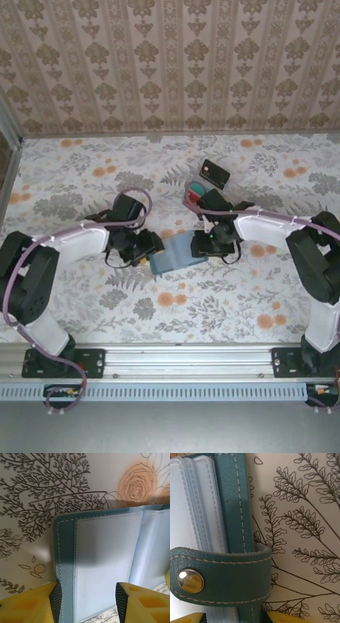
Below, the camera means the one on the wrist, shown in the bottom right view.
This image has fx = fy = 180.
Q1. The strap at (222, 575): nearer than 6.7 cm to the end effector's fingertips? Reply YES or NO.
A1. YES

